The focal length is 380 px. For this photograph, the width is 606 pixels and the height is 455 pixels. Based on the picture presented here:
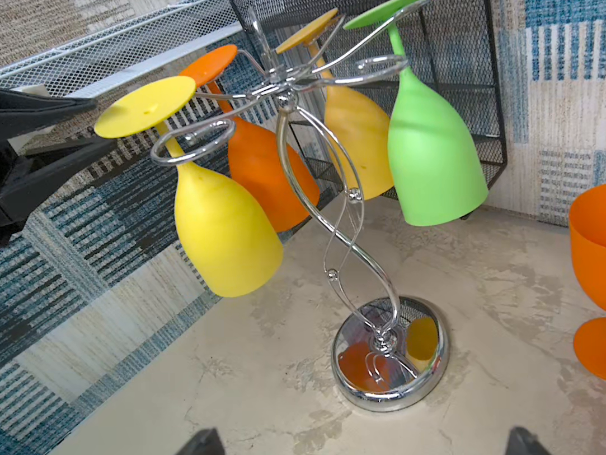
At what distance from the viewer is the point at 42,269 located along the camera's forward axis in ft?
1.977

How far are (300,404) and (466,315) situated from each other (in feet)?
0.759

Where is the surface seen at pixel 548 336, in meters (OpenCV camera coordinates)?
(0.279, 0.115, 0.386)

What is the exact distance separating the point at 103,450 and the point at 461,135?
0.577 metres

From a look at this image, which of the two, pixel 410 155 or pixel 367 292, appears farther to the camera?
pixel 367 292

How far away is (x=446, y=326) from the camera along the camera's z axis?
0.454 meters

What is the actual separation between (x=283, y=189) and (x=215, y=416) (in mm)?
298

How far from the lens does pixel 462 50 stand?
499mm

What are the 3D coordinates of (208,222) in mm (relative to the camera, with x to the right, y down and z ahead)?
(-76, -4, 335)

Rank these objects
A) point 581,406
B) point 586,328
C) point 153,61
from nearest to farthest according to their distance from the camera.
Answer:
1. point 581,406
2. point 586,328
3. point 153,61

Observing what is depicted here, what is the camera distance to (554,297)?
1.374 ft

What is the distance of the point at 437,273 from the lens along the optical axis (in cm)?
52.8

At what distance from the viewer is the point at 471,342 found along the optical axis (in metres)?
0.423

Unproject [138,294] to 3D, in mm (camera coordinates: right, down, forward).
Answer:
(-269, 107, 686)

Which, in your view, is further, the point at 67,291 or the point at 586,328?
the point at 67,291

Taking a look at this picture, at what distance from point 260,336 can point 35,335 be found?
325 millimetres

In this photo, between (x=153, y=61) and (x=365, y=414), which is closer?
(x=365, y=414)

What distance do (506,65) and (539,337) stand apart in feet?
1.066

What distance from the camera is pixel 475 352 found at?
1.348ft

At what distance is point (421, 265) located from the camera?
21.74 inches

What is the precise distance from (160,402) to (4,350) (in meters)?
0.227

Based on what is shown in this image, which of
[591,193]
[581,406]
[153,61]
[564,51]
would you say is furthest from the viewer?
[153,61]

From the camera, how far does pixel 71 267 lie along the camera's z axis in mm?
623
